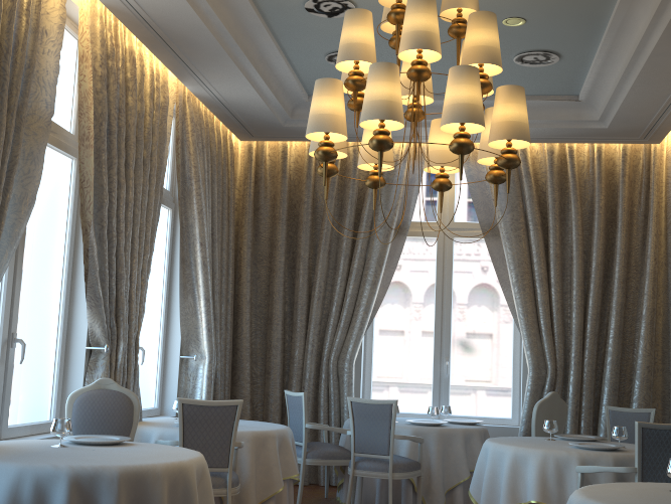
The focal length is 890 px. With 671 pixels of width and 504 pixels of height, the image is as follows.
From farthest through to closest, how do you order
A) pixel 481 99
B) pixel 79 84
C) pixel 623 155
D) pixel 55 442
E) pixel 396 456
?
1. pixel 623 155
2. pixel 396 456
3. pixel 79 84
4. pixel 55 442
5. pixel 481 99

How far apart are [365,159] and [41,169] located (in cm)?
220

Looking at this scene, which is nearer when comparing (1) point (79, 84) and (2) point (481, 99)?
(2) point (481, 99)

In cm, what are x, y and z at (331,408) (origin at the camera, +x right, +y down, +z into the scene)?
(-5, 180, 1028)

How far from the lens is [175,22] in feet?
23.4

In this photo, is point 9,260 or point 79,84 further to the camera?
point 79,84

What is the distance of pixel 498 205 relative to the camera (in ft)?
34.0

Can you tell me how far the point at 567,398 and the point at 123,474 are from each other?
6465 mm

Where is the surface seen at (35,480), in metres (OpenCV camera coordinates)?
(-1.51, 1.15, 4.51)

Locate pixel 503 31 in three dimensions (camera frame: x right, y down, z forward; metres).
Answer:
(1.46, -1.91, 7.72)

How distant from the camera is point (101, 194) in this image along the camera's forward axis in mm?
7073

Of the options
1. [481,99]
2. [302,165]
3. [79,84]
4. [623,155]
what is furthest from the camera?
[302,165]

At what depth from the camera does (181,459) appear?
5052 millimetres

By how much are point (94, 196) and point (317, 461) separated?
3.45 metres

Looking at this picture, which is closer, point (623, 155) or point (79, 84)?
point (79, 84)

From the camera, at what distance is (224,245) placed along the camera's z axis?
1023cm

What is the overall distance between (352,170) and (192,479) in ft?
20.6

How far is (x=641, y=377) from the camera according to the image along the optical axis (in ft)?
32.3

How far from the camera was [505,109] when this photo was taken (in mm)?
5359

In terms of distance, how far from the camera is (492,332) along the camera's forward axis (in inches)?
669

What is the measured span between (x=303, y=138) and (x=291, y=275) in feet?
5.46

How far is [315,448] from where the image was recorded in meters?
8.81

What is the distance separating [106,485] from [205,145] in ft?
17.9
